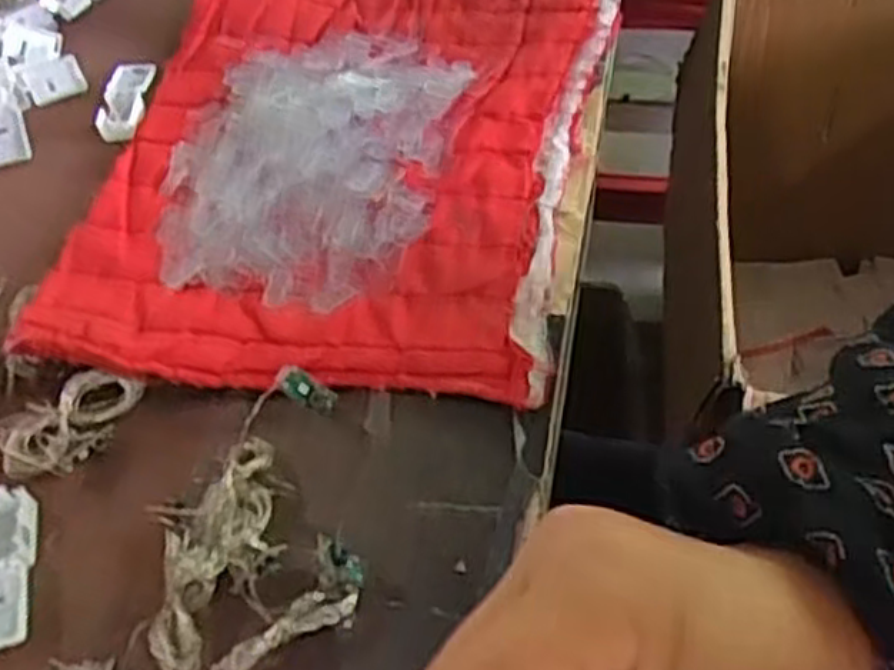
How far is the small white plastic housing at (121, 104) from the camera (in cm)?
50.6
